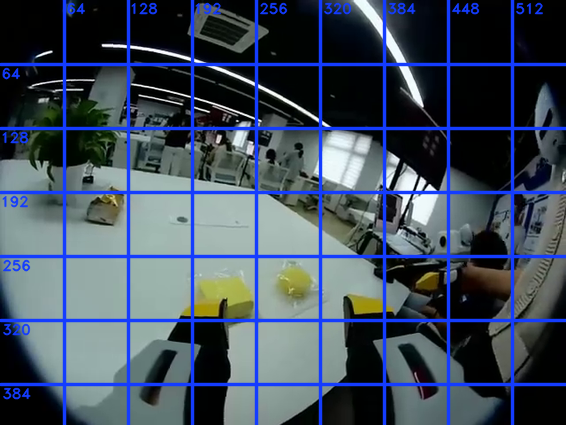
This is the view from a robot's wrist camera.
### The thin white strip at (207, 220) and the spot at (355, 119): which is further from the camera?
the spot at (355, 119)

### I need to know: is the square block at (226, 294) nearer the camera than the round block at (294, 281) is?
yes

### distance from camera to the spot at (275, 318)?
about 0.33 metres

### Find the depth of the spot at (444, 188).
about 3.24 metres

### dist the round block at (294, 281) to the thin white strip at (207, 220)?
about 0.39 metres

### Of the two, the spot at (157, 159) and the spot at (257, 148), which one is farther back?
the spot at (257, 148)

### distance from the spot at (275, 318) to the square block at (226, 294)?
about 0.11 metres

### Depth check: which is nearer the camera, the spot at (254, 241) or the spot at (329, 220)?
the spot at (254, 241)

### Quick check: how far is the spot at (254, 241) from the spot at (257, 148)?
about 3.86 metres

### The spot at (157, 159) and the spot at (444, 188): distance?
about 5.90 metres

